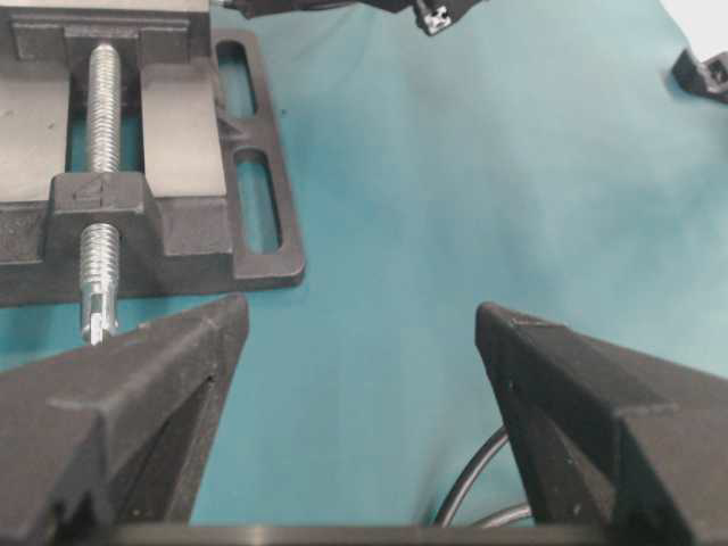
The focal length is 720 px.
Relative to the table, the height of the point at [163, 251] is 0.03 metres.
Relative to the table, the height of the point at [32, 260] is 0.03 metres.
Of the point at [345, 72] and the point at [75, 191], the point at [75, 191] is higher.
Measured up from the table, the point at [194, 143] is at 0.03 metres.
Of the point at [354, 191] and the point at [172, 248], the point at [172, 248] is higher.
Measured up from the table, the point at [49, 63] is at 0.03 metres.
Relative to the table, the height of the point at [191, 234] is 0.03 metres.
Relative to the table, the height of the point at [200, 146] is 0.03 metres.
